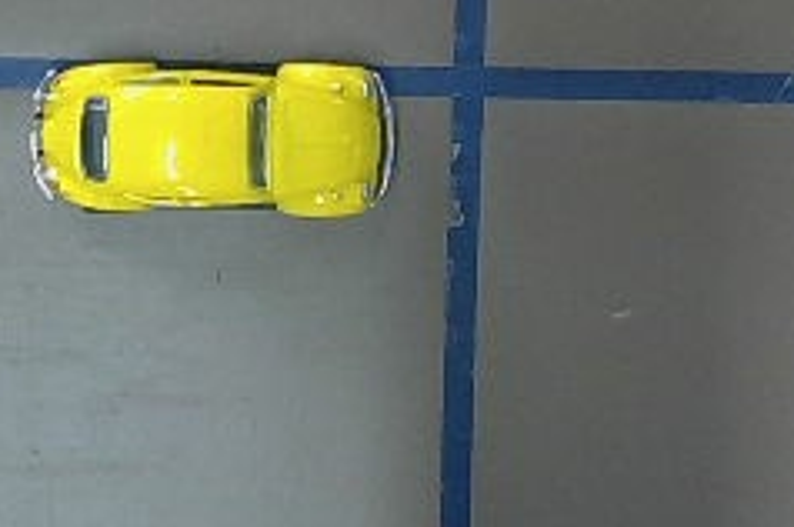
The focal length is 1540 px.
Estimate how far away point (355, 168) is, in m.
0.471
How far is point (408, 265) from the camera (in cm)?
50.1
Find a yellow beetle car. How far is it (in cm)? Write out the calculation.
Position in the image: (135, 138)
Edges: (35, 135), (391, 141)
Span in pixels = √((391 − 35)² + (141 − 135)²) = 356 px
Physical span ≈ 11.2 cm
Depth = focal length × physical span ÷ span in pixels = 1540 × 11.2 ÷ 356 = 48.4 cm
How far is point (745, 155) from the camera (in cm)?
49.4
